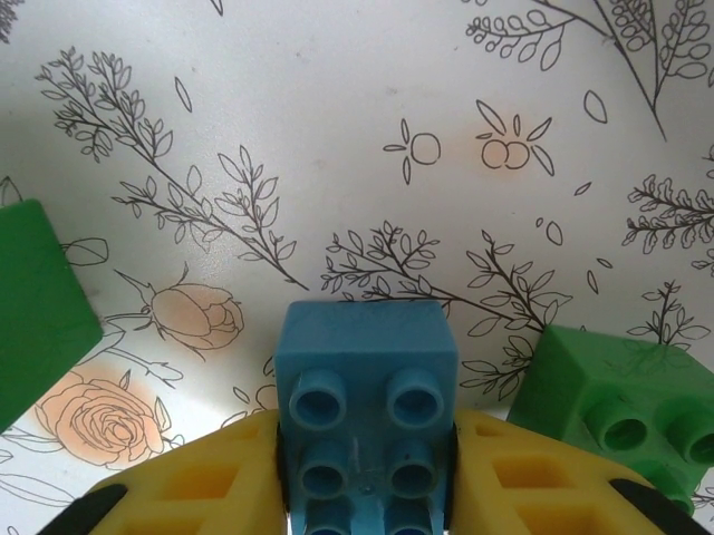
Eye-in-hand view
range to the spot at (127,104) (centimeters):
8
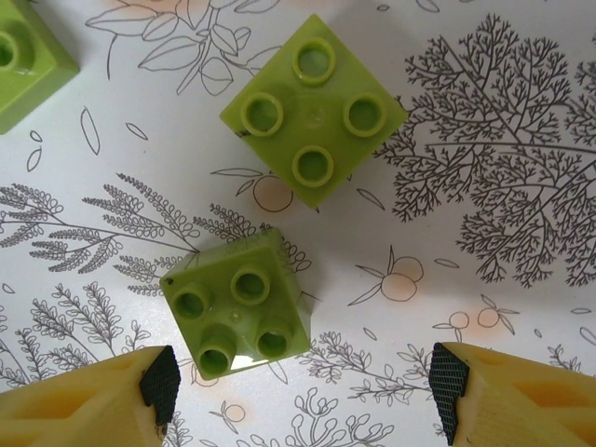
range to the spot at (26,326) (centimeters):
12
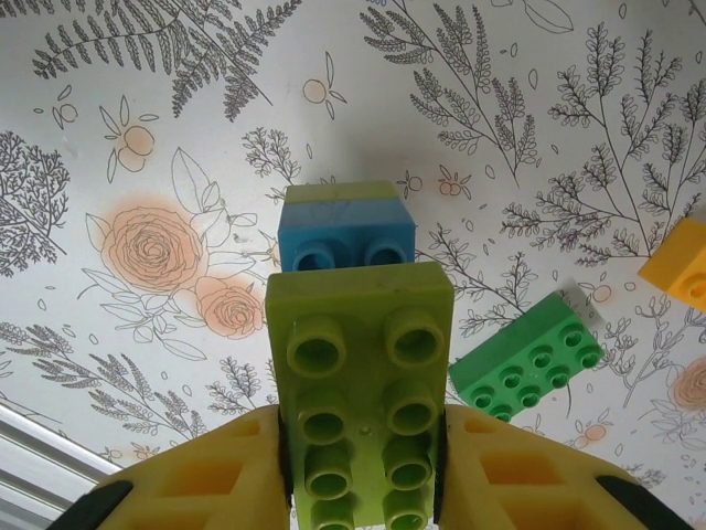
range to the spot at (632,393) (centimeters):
23
